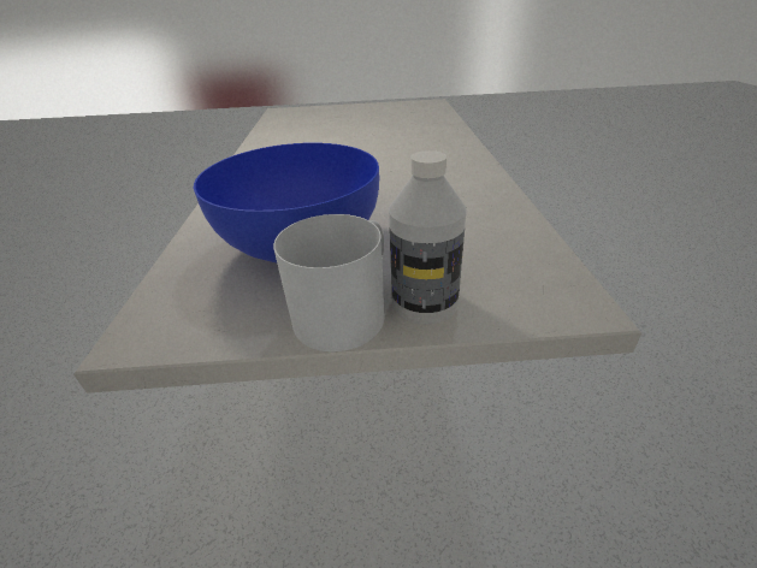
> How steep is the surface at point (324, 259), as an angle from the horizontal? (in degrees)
90°
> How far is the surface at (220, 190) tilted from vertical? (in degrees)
12°
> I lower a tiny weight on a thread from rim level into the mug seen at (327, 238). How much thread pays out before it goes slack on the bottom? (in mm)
91 millimeters
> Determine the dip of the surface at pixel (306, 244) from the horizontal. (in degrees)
90°
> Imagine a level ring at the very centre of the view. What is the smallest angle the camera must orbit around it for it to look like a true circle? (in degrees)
54°
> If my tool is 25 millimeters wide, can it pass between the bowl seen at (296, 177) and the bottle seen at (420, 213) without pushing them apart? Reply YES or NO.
YES
